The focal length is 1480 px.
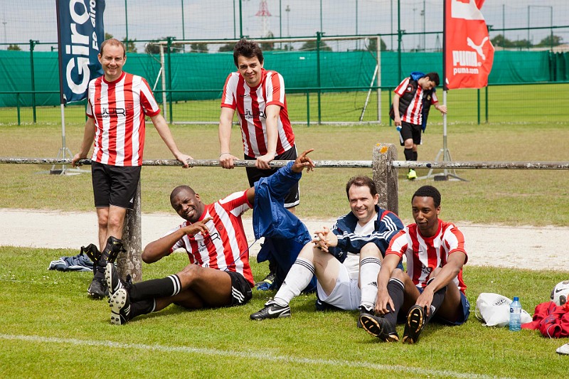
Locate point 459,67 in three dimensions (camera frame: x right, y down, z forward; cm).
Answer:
(304, -212, 2573)

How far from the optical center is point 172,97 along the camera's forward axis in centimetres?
5553

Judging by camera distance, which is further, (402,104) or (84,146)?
(402,104)

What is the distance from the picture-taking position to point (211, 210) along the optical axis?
36.5 ft

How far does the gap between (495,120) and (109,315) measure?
4334 centimetres

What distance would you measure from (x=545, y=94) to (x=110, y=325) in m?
63.9

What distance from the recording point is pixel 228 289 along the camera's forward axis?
35.4 ft

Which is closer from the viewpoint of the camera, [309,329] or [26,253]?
[309,329]

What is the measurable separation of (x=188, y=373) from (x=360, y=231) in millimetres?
2824

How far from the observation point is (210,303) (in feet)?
35.6

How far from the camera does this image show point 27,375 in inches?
314

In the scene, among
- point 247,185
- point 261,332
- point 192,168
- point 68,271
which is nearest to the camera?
point 261,332

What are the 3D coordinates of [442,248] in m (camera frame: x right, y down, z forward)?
(1.04, 0.39, 9.80)

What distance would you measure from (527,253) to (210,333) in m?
5.82

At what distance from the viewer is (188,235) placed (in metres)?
10.8

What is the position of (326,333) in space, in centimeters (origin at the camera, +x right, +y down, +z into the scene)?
(27, 93, 960)

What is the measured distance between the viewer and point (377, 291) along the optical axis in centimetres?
962

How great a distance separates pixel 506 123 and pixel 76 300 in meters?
38.4

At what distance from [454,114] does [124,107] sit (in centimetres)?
5014

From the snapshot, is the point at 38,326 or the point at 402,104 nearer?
the point at 38,326

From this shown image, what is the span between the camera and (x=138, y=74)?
58.6 meters

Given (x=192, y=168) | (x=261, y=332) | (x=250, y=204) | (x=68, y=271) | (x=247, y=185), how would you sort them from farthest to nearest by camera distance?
(x=192, y=168) > (x=247, y=185) > (x=68, y=271) > (x=250, y=204) > (x=261, y=332)

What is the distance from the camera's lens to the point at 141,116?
12.2 m
